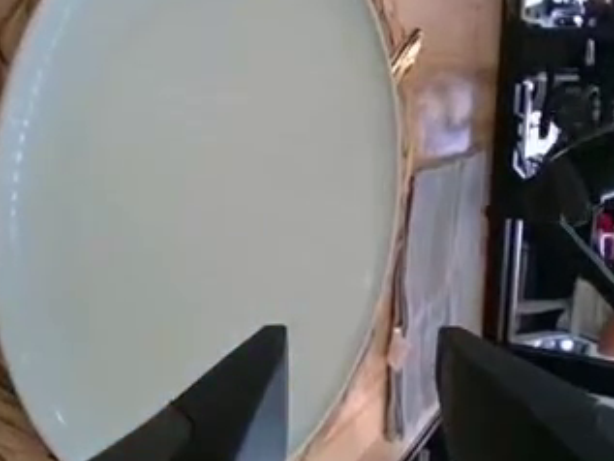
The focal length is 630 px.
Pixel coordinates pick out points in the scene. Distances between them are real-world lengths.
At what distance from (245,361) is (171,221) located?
17.5 cm

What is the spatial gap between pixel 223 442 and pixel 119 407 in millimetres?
191

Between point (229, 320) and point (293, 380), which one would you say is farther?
point (293, 380)

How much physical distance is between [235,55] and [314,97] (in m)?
0.070

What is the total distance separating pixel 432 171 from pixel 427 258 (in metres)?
0.077

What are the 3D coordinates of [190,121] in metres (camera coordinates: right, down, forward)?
(-0.047, -0.044, 0.258)

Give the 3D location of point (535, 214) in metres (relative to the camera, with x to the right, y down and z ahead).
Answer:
(0.226, -0.016, 0.618)

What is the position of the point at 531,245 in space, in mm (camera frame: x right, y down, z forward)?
(272, 18, 756)

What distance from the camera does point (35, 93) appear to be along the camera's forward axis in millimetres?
185

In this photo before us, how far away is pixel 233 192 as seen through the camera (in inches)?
11.30

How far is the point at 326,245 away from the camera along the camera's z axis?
364mm

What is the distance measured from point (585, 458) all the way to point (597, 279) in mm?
693

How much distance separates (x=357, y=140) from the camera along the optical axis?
1.253ft

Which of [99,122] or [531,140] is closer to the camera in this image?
[99,122]

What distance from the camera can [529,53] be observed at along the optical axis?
68.4 centimetres

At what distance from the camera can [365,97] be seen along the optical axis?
381mm

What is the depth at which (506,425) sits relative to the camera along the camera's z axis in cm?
7.7

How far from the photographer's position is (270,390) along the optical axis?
0.081 metres

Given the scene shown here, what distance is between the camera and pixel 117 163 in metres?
0.228

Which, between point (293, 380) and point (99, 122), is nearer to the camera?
point (99, 122)

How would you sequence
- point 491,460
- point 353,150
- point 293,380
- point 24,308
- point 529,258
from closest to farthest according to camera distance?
point 491,460 → point 24,308 → point 293,380 → point 353,150 → point 529,258

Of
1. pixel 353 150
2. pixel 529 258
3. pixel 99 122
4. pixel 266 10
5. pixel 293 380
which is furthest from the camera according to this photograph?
pixel 529 258

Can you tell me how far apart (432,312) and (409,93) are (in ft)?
0.717
